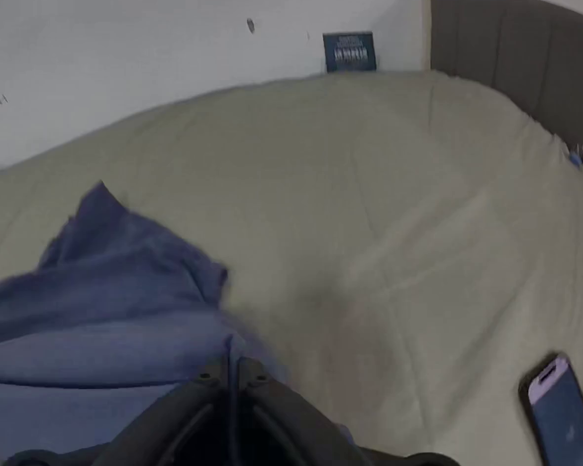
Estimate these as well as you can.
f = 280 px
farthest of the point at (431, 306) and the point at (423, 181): the point at (423, 181)
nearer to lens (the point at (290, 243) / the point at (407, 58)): the point at (290, 243)
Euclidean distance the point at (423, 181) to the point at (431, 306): 18.2 centimetres
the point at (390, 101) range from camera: 56.2 centimetres
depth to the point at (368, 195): 34.5 centimetres
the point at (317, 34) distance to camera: 77.0 centimetres
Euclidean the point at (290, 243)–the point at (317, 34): 80.5 centimetres
